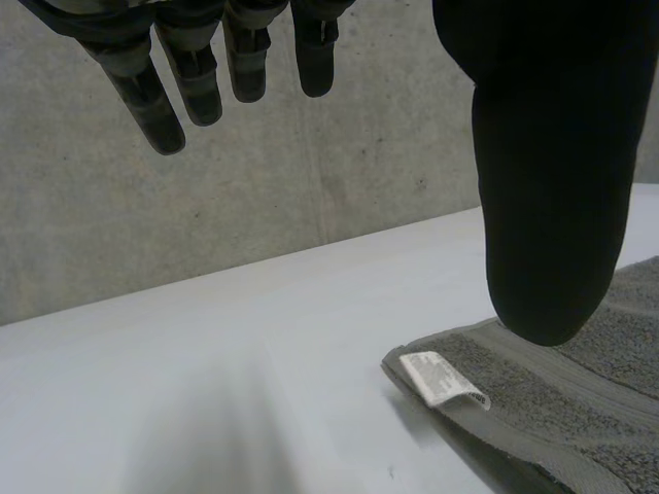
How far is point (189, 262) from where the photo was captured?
0.675 m

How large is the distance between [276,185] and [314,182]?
0.069 m

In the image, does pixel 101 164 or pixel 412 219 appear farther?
pixel 412 219

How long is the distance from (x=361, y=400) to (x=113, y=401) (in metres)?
0.240

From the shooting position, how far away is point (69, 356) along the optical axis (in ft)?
1.579

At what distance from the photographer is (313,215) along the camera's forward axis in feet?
2.401

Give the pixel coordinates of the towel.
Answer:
(586,395)

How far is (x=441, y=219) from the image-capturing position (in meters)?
0.799

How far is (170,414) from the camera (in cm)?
35.5

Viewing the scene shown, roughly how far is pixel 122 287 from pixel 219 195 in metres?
0.216

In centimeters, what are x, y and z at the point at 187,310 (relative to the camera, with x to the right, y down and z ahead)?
(-20.0, 8.4, 56.6)

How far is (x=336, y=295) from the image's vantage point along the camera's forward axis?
1.784 feet

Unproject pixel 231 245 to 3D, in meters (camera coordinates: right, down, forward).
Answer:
(-0.170, -0.008, 0.692)

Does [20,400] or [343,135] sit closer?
[20,400]

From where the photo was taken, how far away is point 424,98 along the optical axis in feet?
2.491

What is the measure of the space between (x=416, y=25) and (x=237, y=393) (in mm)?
688

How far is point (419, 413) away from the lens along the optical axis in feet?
1.011

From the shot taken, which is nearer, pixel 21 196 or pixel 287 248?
pixel 21 196
